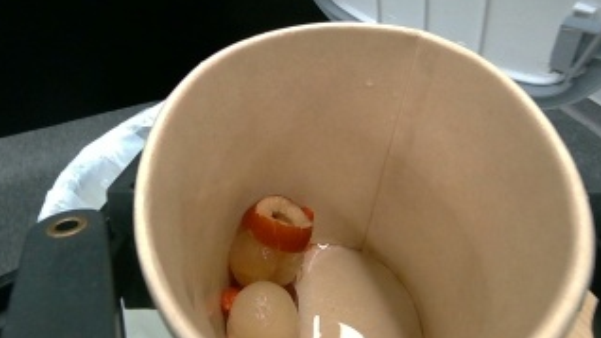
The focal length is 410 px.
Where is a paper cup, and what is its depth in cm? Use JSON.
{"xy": [354, 191], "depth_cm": 14.6}
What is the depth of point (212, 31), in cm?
111.8
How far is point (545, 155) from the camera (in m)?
0.074
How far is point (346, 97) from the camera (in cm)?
11.6
